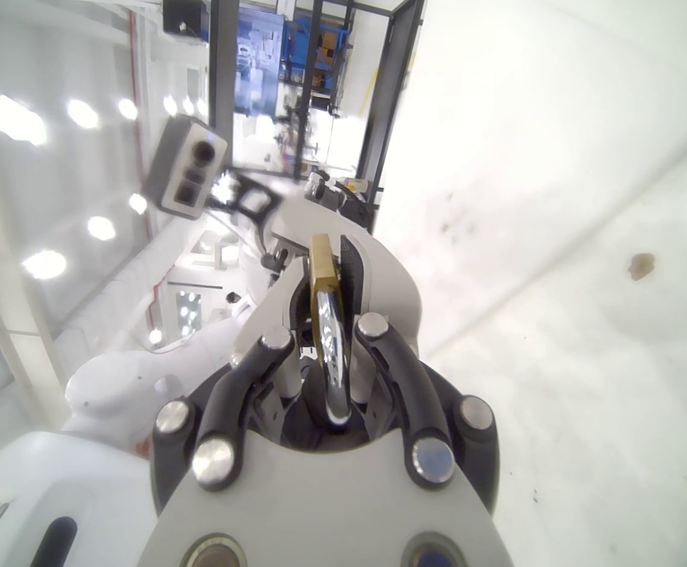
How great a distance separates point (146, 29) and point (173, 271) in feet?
12.229

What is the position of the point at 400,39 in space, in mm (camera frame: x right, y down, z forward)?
(204, -872, 971)

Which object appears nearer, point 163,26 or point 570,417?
point 570,417

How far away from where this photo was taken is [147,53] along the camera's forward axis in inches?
144.73

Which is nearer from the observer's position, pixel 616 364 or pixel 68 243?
pixel 616 364

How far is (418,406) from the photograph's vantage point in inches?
2.81

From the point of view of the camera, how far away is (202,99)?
4.339 metres

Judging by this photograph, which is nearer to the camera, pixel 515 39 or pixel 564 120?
pixel 564 120

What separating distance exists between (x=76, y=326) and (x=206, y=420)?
4.866 meters

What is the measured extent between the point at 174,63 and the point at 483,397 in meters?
5.718

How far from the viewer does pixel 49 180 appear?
2.966 meters

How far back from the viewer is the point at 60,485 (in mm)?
245

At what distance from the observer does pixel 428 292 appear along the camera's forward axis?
0.352 meters

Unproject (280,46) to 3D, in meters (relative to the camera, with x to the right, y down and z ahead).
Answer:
(-0.656, -2.449, 2.774)

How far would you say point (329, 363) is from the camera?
0.321 feet

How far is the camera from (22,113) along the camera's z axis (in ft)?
8.195

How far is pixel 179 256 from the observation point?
5.219m

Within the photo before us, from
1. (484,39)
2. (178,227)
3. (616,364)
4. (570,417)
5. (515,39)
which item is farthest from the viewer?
(178,227)

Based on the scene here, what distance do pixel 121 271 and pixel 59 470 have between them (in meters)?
5.140

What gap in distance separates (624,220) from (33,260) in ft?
15.018

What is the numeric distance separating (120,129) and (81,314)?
264.7 centimetres

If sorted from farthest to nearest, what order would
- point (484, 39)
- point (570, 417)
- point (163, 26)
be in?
point (163, 26) > point (484, 39) > point (570, 417)

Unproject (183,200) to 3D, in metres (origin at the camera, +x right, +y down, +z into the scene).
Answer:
(-0.114, -0.058, 0.198)
